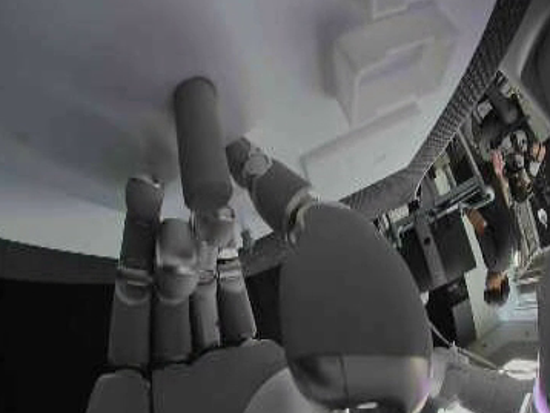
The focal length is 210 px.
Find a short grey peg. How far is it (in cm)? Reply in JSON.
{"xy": [202, 138], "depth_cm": 5.8}
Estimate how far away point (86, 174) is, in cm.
8.3
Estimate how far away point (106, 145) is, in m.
0.074
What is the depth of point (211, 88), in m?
0.068
